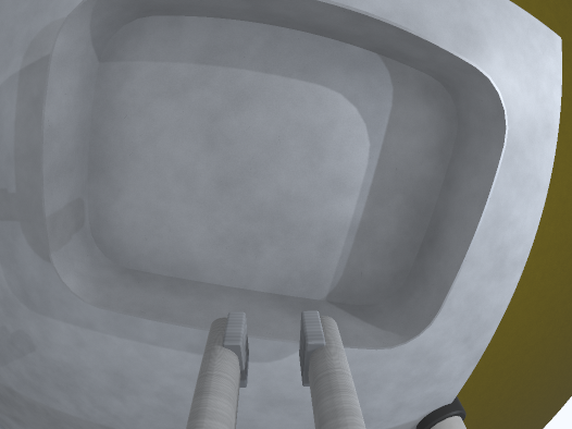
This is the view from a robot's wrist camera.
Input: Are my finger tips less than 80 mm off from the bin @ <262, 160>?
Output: nope
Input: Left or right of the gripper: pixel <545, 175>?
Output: right
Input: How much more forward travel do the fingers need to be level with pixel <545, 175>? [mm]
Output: 136 mm
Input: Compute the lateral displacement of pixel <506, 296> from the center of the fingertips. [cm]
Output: right: 28 cm
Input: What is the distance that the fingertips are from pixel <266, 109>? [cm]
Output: 15 cm
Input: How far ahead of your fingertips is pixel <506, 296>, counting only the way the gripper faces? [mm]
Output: 136 mm
